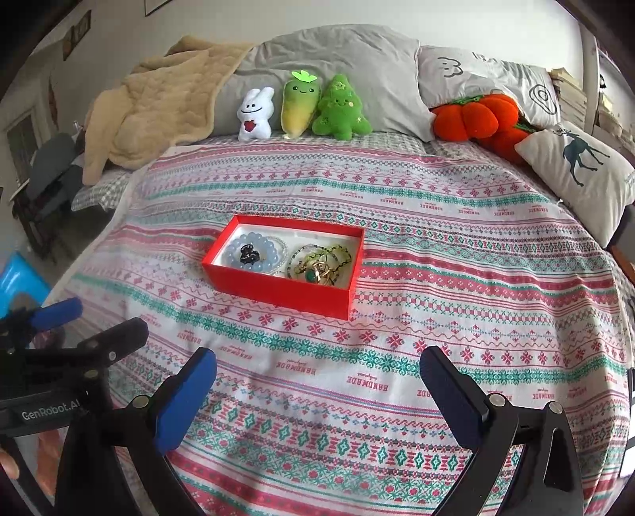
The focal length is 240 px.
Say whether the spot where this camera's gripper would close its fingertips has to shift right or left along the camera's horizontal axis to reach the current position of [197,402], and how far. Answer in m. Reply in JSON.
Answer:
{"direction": "left", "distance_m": 0.050}

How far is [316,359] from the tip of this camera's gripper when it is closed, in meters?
0.109

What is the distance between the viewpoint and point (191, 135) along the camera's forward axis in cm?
63.2

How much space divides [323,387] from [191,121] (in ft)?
3.025

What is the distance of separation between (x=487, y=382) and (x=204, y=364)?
252 millimetres

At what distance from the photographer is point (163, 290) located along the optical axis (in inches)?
11.63

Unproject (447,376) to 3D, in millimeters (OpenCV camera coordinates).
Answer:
(47, 36, 76)

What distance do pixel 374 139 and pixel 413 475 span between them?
735 mm

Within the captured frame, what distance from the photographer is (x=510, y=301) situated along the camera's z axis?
0.248m

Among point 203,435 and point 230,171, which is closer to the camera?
point 203,435

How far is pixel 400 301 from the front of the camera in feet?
0.869

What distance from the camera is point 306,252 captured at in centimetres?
28.7

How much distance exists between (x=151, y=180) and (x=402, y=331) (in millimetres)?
738

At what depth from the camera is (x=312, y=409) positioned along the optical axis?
19.9 cm

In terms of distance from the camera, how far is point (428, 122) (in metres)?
0.609

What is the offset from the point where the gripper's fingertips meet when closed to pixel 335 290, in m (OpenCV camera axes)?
(0.014, -0.026, 0.098)

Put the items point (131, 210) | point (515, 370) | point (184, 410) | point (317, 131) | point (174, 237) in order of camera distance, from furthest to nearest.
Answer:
1. point (317, 131)
2. point (131, 210)
3. point (174, 237)
4. point (515, 370)
5. point (184, 410)

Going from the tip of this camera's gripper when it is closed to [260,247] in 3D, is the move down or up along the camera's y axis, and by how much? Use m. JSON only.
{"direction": "up", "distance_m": 0.077}

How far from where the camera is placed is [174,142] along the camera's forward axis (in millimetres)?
580

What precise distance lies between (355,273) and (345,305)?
3.5cm

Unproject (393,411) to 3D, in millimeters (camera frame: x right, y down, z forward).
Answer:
(68, 120, 194)

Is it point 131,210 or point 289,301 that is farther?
point 131,210

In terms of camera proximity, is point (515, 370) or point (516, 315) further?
point (516, 315)

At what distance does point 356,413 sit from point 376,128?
745 millimetres

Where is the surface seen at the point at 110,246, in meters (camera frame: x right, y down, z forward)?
(-0.439, -0.070, 0.374)

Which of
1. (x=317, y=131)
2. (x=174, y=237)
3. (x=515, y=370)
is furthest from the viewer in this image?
(x=317, y=131)

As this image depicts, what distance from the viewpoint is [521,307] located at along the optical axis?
0.782ft
